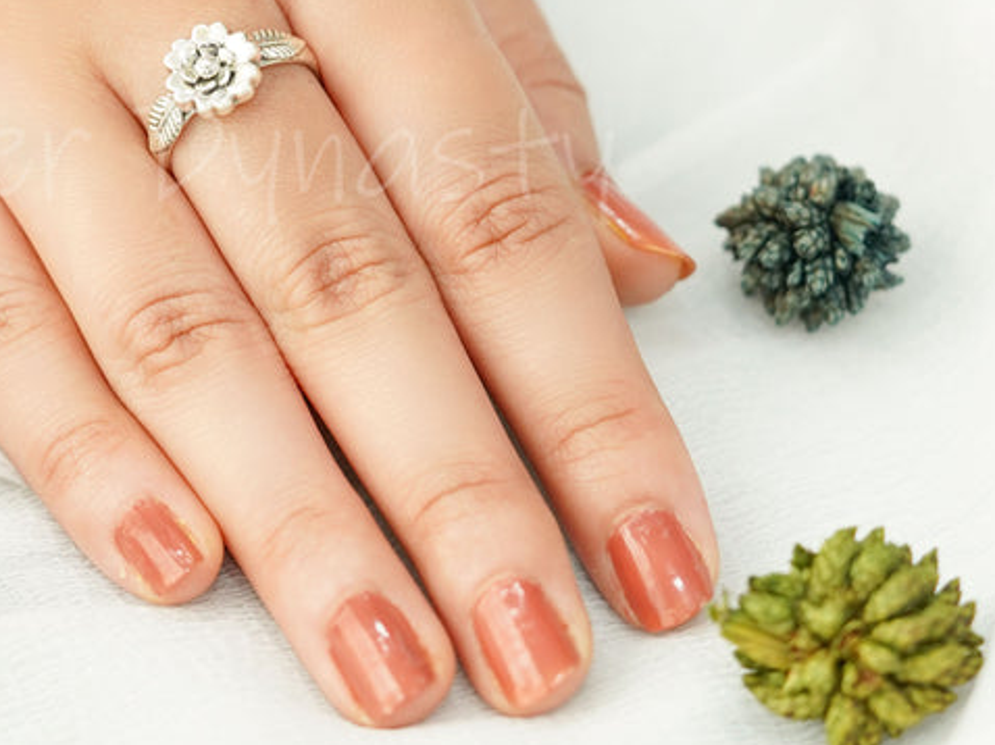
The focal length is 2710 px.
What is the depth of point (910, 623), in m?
0.27
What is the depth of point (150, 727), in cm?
28.5
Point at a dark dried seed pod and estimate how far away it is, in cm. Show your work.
Position in the image: (814, 240)
Edges: (719, 225), (902, 252)
Apparent size = √((902 − 719)² + (252 − 225)²) = 185 px
Actual size ≈ 2.2 cm
Depth = focal length × actual size ÷ apparent size = 2710 × 2.2 ÷ 185 = 32.2 cm
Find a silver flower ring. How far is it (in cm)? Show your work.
Position in the image: (215, 75)
Edges: (146, 119), (288, 32)
Apparent size = √((288 − 146)² + (119 − 32)²) = 167 px
Actual size ≈ 2.0 cm
Depth = focal length × actual size ÷ apparent size = 2710 × 2.0 ÷ 167 = 32.5 cm
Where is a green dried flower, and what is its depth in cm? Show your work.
Position in the image: (854, 639)
Edges: (712, 619), (981, 650)
Apparent size = √((981 − 712)² + (650 − 619)²) = 271 px
Actual size ≈ 2.8 cm
Depth = focal length × actual size ÷ apparent size = 2710 × 2.8 ÷ 271 = 28.0 cm
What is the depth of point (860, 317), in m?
0.33
